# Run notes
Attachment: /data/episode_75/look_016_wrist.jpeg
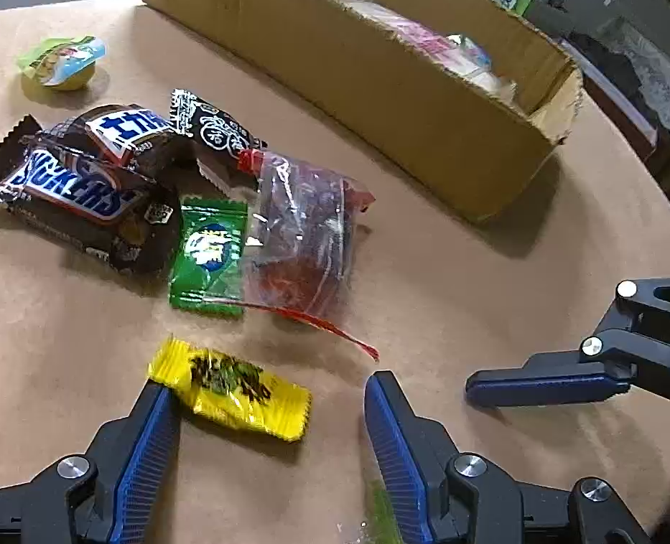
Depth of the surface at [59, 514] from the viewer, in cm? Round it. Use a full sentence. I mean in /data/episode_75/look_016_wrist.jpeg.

As far as I can tell, the surface at [59, 514] is 6 centimetres from the camera.

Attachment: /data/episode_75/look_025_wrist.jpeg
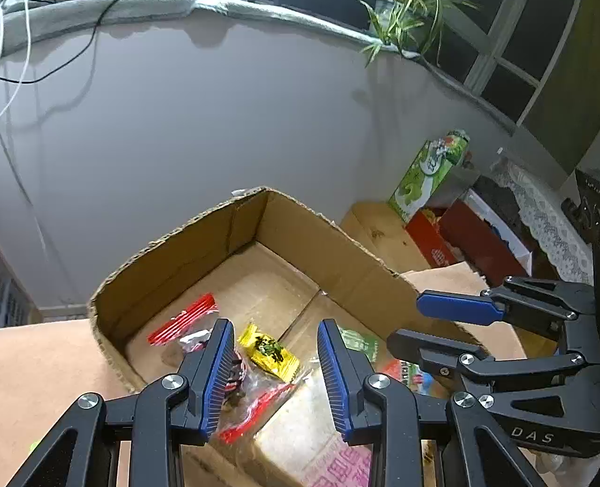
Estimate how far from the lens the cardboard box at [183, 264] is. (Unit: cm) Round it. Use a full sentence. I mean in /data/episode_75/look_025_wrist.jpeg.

The distance from the camera to the cardboard box at [183, 264] is 19 centimetres.

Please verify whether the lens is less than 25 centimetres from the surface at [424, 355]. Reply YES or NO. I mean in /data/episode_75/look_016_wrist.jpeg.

YES

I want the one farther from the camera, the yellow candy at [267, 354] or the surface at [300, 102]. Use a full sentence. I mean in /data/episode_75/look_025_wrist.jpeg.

Depth comparison of the yellow candy at [267, 354] and the surface at [300, 102]: the farther is the surface at [300, 102].

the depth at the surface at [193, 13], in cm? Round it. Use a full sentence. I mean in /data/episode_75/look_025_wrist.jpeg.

The scene depth at the surface at [193, 13] is 31 centimetres.

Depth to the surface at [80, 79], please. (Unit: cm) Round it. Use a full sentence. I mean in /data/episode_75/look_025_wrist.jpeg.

The surface at [80, 79] appears at a camera distance of 30 centimetres.

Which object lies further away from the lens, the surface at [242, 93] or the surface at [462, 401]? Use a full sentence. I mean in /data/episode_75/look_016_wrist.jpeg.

Out of the surface at [242, 93] and the surface at [462, 401], the one further from the camera is the surface at [242, 93].

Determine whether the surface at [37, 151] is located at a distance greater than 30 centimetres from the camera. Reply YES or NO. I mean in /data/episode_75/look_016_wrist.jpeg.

NO

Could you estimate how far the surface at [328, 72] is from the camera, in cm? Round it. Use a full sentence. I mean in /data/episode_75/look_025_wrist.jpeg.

Looking through the camera, the surface at [328, 72] is about 48 centimetres away.

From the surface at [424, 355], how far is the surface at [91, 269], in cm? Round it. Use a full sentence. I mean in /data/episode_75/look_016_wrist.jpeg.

The direct distance between the surface at [424, 355] and the surface at [91, 269] works out to 12 centimetres.

